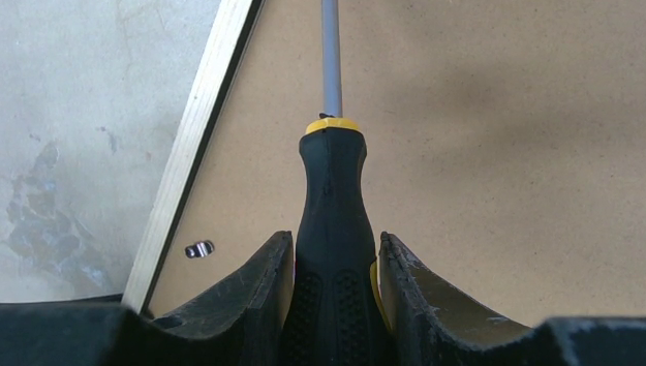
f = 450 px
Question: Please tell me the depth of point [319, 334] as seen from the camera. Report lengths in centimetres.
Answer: 10.2 centimetres

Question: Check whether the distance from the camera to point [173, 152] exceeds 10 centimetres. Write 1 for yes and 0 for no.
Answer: 1

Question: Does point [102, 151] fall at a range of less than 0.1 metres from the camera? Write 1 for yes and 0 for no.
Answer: 0

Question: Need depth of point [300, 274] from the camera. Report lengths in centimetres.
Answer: 11.7 centimetres

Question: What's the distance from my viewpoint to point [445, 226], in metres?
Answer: 0.199 metres

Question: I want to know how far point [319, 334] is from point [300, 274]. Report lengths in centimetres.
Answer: 1.9 centimetres

